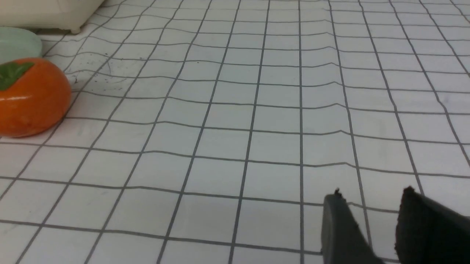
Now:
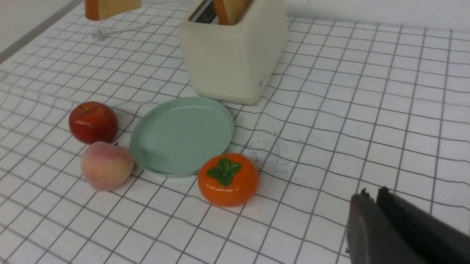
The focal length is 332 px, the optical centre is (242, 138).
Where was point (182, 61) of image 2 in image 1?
out of view
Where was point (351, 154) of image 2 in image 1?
[205, 60]
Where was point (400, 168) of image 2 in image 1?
[262, 65]
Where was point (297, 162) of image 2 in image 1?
[136, 77]
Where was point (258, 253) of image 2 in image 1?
[68, 183]
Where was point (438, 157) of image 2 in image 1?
[301, 50]
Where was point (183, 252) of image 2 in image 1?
out of view
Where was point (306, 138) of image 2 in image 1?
[149, 54]
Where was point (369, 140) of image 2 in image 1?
[225, 47]
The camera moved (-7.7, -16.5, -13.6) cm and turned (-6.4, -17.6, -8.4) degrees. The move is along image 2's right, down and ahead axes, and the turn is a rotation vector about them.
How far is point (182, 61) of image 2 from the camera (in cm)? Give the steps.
Same point in image 1: out of view, so can't triangulate
Depth by eye ≈ 78.1 cm
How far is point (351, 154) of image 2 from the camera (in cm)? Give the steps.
Same point in image 1: (205, 60)
Lens distortion: small
With the camera's turn undone = (205, 60) rotated by (6.4, 17.6, 8.4) degrees = (324, 20)
Disparity in y = 20 − 154 = -134 px
Pixels from centre = 20 − 138 = -118 px
Depth = (focal length × move down − pixels from centre × move ahead) ÷ disparity = (332 × (-16.5) − (-118) × (-13.6)) ÷ (-134) = (-5478 − 1604.8) ÷ (-134) = -7082.8 ÷ (-134) = 52.9 cm
